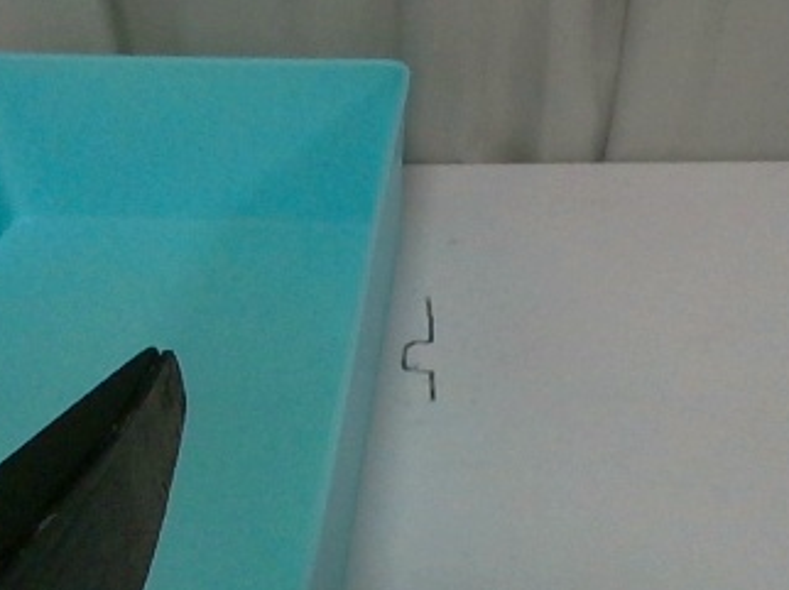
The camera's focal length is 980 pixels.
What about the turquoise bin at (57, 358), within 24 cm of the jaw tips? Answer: No.
